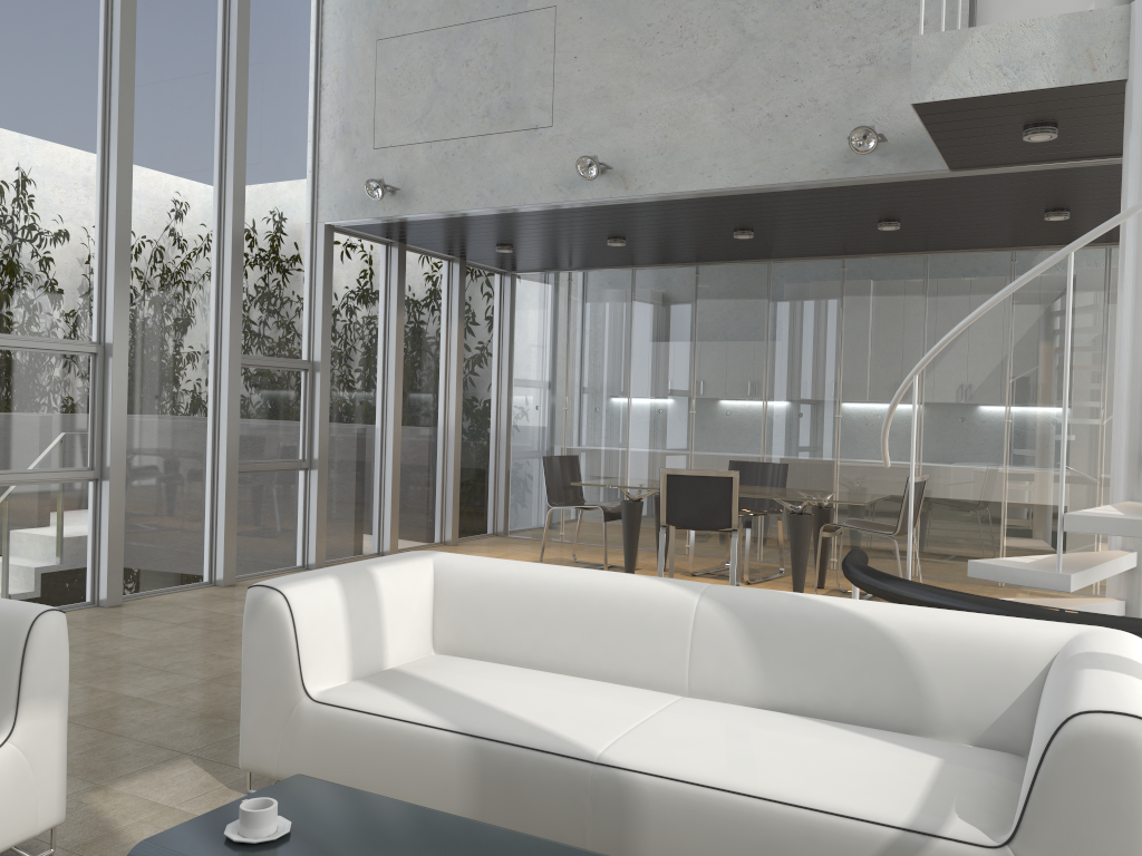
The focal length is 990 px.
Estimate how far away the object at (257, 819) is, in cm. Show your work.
Opposite edges: (257, 797), (257, 838)
Actual size ≈ 8.5 cm
Size in pixels = 838 - 797 = 41 px
Distance = focal length × actual size / size in pixels = 990 × 8.5 / 41 = 205.2 cm
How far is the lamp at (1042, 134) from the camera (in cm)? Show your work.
Opposite edges: (1022, 133), (1058, 133)
Actual size ≈ 17.0 cm
Size in pixels = 1058 - 1022 = 36 px
Distance = focal length × actual size / size in pixels = 990 × 17.0 / 36 = 467.5 cm
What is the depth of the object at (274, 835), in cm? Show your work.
Opposite edges: (224, 834), (290, 827)
Actual size ≈ 13.8 cm
Size in pixels = √((290 - 224)² + (834 - 827)²) = 66 px
Distance = focal length × actual size / size in pixels = 990 × 13.8 / 66 = 207.0 cm
